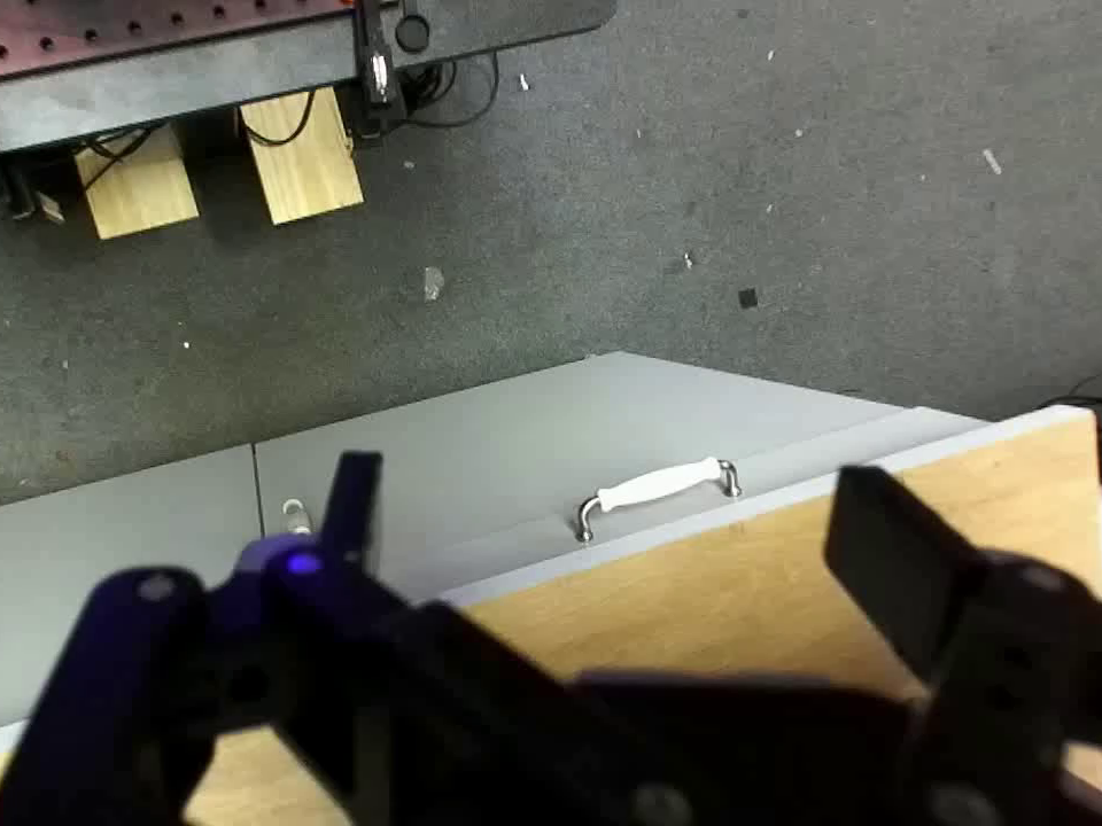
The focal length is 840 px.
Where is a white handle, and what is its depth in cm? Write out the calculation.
Position in the image: (654, 486)
Opposite edges: (575, 521), (736, 471)
Apparent size = √((736 − 575)² + (521 − 471)²) = 169 px
Actual size ≈ 13.3 cm
Depth = focal length × actual size / apparent size = 840 × 13.3 / 169 = 66.1 cm
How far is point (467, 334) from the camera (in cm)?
149.2
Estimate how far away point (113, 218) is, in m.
1.261
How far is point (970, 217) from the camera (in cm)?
165.3
